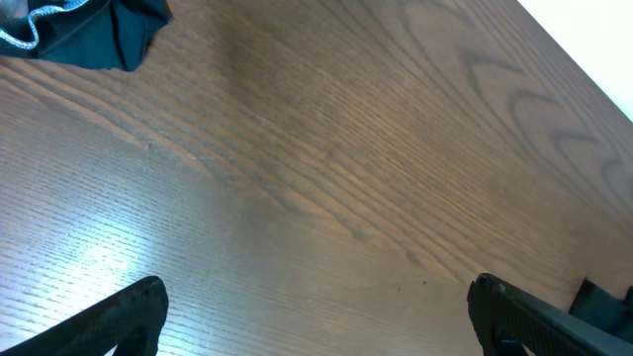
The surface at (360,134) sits 34.4 cm from the camera.
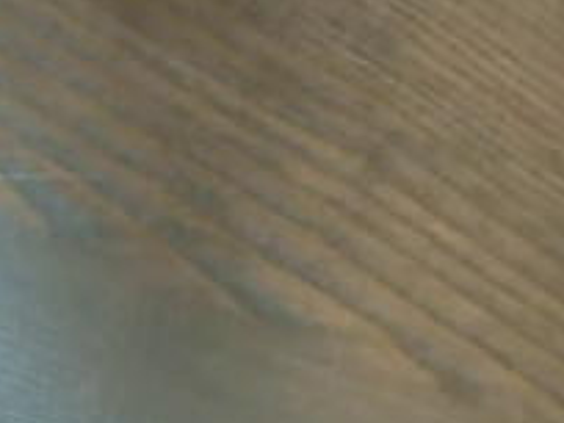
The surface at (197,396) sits 32.8 cm from the camera.
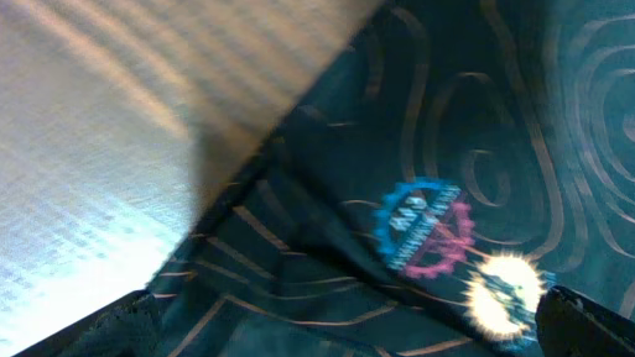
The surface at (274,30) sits 15.5 cm from the camera.
